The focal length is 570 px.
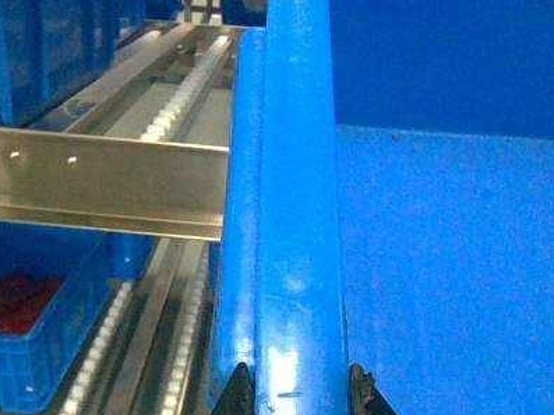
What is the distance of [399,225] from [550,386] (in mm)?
100

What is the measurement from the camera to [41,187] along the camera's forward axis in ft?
1.809

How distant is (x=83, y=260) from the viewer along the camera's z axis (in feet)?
3.422

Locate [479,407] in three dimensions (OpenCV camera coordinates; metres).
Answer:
(0.086, 0.086, 0.239)

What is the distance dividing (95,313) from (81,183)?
653mm

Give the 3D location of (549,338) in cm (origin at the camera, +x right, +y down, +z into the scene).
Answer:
(12.6, 6.1, 26.3)

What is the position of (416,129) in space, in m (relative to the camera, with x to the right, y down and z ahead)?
(0.077, -0.043, 0.323)

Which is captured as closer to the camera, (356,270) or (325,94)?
(325,94)

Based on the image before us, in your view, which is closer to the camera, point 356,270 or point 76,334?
point 356,270

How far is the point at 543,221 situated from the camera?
297mm

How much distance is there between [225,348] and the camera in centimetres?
9.1

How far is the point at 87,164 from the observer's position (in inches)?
21.09

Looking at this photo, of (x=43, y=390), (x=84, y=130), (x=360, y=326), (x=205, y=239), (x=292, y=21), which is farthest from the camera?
(x=43, y=390)

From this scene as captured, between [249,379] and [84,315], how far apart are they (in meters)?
1.057

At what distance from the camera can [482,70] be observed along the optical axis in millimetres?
295

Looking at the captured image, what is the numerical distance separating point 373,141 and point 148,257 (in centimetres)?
111.9

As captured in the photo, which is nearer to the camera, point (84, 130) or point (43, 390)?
point (84, 130)

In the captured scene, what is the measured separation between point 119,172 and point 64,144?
0.182ft

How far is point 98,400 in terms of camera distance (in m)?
0.970

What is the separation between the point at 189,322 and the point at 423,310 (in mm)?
975

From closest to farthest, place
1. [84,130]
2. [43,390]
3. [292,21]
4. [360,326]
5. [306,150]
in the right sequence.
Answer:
[306,150]
[292,21]
[360,326]
[84,130]
[43,390]

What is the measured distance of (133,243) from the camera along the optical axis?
4.006 feet

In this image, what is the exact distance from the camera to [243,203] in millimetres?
111
